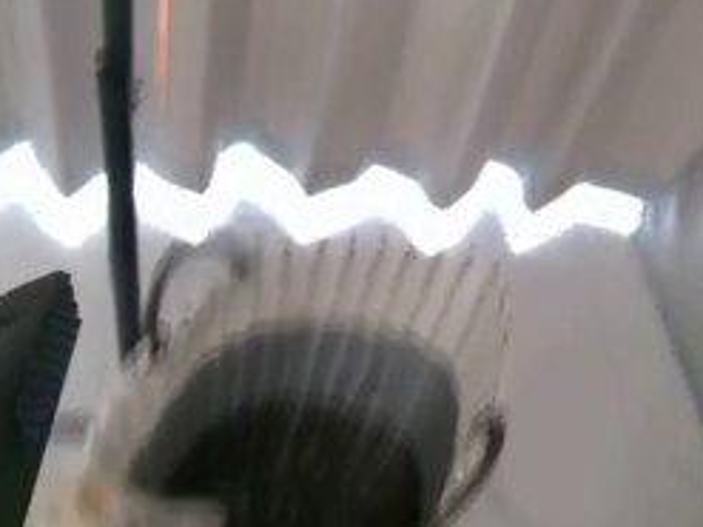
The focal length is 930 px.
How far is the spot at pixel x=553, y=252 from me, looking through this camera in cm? 160
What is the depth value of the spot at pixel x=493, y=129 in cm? 149
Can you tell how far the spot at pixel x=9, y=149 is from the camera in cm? 143
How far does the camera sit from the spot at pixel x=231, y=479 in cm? 119
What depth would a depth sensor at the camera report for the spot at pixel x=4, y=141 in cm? 142
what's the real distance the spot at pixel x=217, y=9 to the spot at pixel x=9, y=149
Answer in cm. 43
